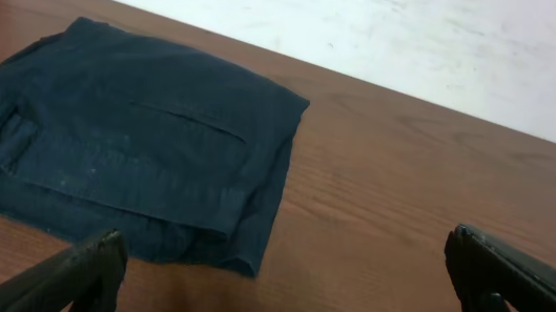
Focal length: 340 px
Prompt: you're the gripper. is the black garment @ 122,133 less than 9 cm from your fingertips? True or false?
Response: False

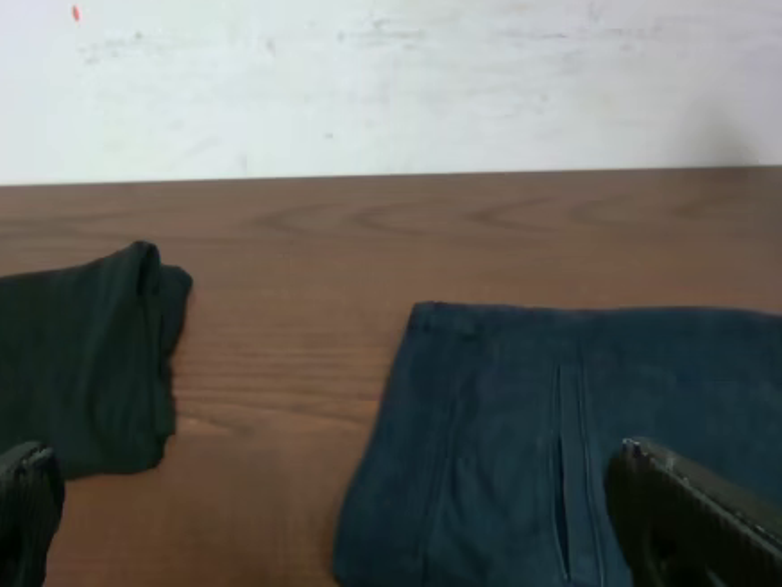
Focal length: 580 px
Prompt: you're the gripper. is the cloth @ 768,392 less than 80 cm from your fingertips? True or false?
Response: True

